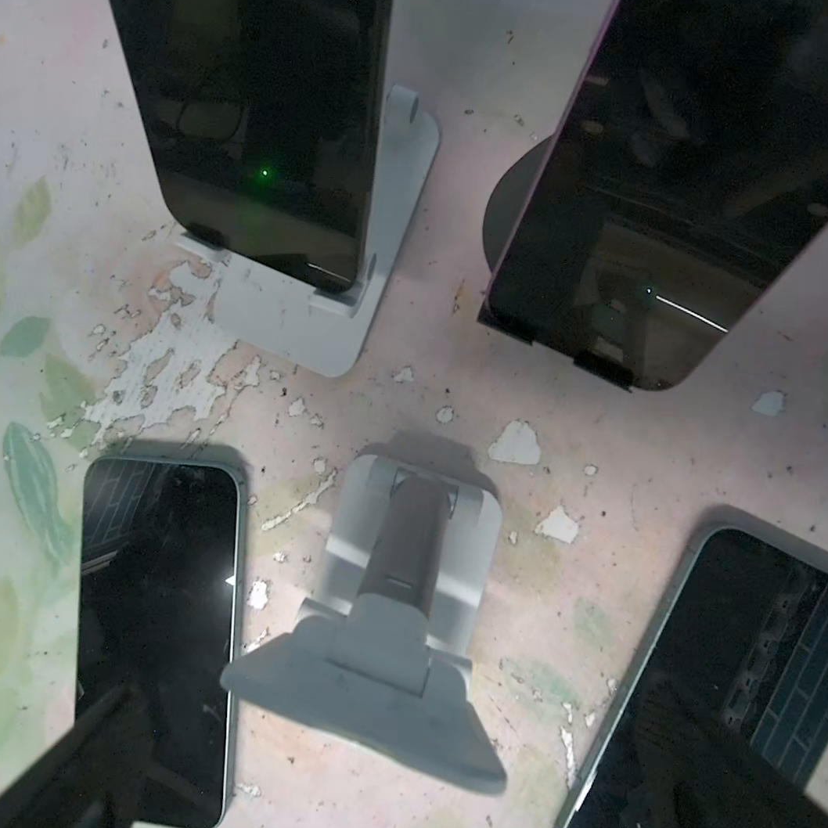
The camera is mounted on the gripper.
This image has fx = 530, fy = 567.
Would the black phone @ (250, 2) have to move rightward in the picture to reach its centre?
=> yes
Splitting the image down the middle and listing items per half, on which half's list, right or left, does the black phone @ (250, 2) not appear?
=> right
